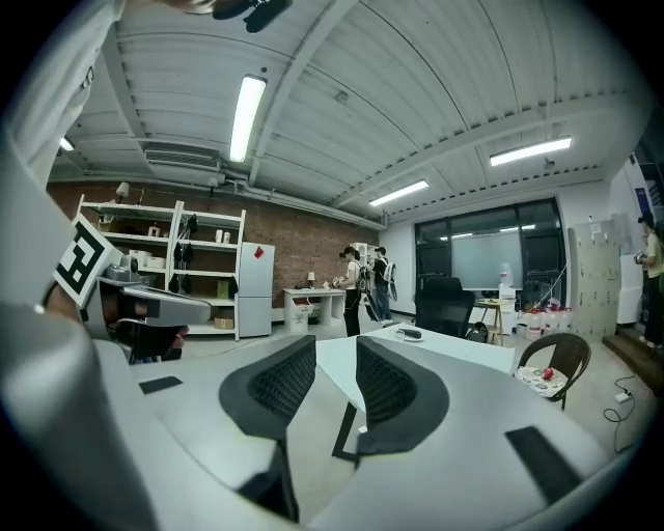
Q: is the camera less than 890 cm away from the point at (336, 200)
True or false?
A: True
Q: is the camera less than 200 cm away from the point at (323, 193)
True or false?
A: False
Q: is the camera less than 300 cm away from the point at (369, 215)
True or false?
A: False
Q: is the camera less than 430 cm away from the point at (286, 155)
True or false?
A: True
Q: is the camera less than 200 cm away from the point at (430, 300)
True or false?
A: True
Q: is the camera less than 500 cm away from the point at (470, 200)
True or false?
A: True
